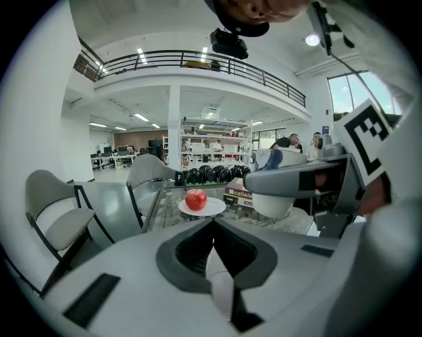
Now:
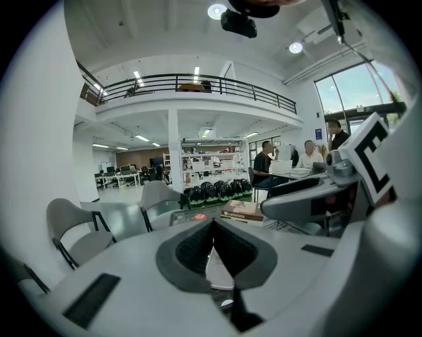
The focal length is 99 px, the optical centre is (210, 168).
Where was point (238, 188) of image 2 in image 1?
[238, 174]
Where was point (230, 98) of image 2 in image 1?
[238, 79]
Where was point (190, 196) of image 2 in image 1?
[187, 178]
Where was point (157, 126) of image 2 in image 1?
[158, 104]
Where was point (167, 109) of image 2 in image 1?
[169, 85]
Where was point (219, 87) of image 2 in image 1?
[228, 68]
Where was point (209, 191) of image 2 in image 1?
[207, 175]
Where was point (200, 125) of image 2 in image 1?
[204, 105]
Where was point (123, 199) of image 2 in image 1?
[119, 179]
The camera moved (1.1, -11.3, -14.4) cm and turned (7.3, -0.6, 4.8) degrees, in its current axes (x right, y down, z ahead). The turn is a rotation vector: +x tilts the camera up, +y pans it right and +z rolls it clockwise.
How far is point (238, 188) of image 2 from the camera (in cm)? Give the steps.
Same point in image 1: (238, 174)
Lens distortion: small
Without the rotation = (238, 174) rotated by (-7.3, 0.6, -4.8) degrees = (240, 184)
Disparity in y = 184 − 188 = -4 px, too small to triangulate
Depth by eye ≈ 234.0 cm
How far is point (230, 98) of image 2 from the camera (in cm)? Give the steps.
Same point in image 1: (238, 79)
Lens distortion: too large to triangulate
Depth by eye ≈ 246.1 cm
